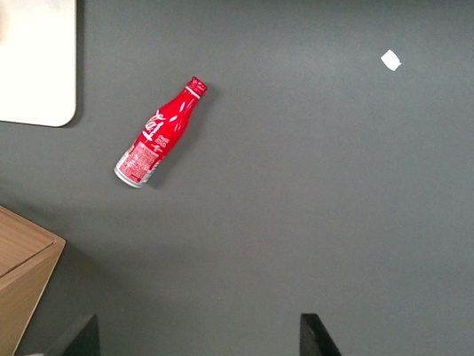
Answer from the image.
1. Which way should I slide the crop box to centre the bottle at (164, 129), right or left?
left
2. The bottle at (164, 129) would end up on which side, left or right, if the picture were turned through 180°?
right
